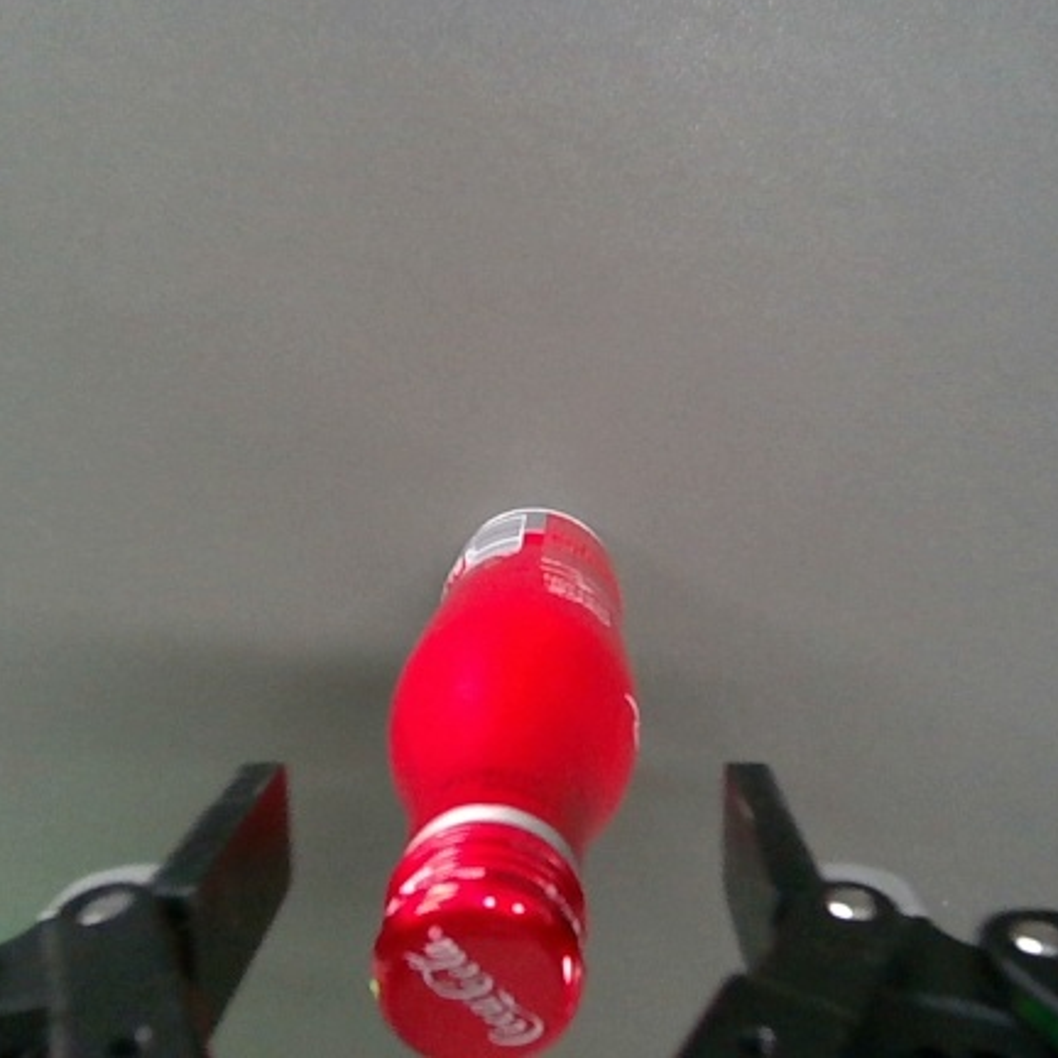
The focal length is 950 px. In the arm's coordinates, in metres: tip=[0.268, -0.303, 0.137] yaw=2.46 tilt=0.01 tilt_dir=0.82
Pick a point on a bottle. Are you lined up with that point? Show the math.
Bottle: pixel (517, 713)
Going straight down, the gripper lands at: (493, 795)
Gap right in the picture ≈ 0.004 m
Gap up in the picture ≈ 0.008 m
Picture right, in the arm's axes = (cos(yaw), sin(yaw)) = (cos(2.46), sin(2.46)) = (-0.777, 0.630)
Picture up, in the arm's axes = (-sin(yaw), cos(yaw)) = (-0.630, -0.777)
Move = gap right × picture right + gap up × picture up = 0.004 × (-0.777, 0.630) + 0.008 × (-0.630, -0.777) = (-0.008, -0.004) m
Goal = tip + move = (0.268, -0.303) + (-0.008, -0.004) = (0.260, -0.307) m
Distance to move = √((-0.008)² + (-0.004)²) = 0.009 m
Lined up (within 0.02 m)? 0.009 < 0.02, so yes
